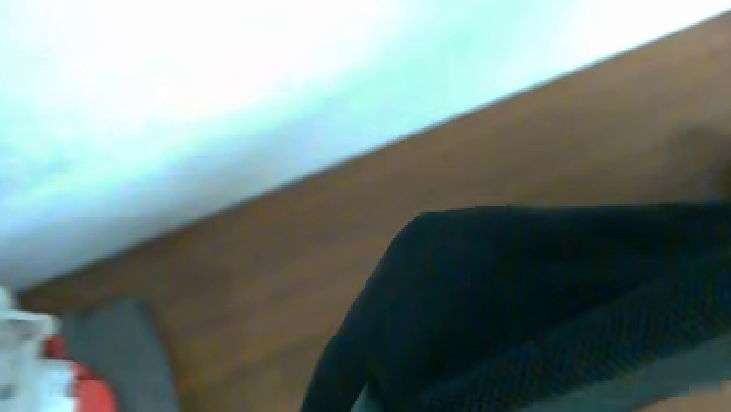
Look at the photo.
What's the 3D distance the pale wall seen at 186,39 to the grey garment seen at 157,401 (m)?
0.251
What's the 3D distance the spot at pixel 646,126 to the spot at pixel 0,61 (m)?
0.494
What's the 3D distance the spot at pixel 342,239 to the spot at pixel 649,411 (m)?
0.274
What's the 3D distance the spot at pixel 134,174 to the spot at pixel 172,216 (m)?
0.067
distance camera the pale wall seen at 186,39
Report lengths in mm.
424
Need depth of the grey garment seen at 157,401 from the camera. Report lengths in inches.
17.6
